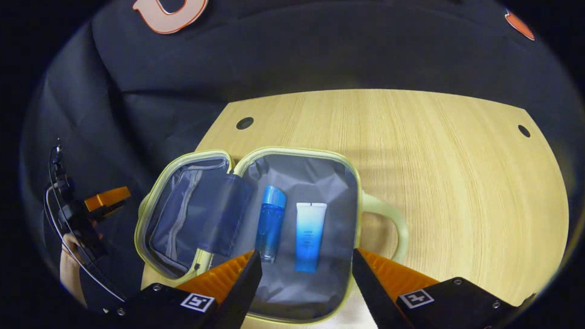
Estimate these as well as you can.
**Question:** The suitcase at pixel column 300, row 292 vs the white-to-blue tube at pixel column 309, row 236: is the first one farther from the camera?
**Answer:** No.

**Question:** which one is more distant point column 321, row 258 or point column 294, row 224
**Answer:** point column 294, row 224

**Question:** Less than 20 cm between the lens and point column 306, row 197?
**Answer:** No.

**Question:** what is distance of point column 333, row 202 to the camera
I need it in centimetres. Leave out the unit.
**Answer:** 31.0

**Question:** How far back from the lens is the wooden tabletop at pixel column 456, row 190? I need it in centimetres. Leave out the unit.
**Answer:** 25.8

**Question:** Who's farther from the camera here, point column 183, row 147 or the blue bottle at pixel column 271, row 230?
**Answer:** point column 183, row 147

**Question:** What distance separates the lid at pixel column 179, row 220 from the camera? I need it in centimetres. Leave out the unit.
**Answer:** 34.3

